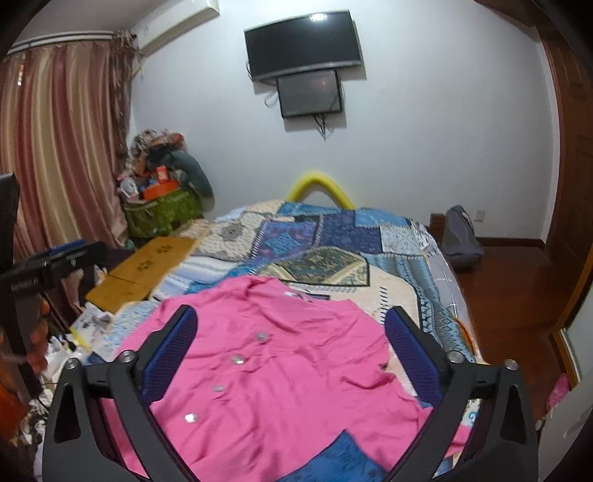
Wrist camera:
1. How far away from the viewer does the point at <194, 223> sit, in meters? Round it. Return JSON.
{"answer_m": 1.22}
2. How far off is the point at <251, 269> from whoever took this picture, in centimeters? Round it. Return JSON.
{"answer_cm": 53}
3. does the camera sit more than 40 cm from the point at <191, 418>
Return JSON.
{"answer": false}
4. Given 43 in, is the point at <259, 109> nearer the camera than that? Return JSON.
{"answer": false}
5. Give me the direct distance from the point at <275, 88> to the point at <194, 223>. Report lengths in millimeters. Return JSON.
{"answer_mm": 1046}
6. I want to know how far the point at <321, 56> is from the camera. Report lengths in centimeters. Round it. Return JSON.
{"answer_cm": 104}
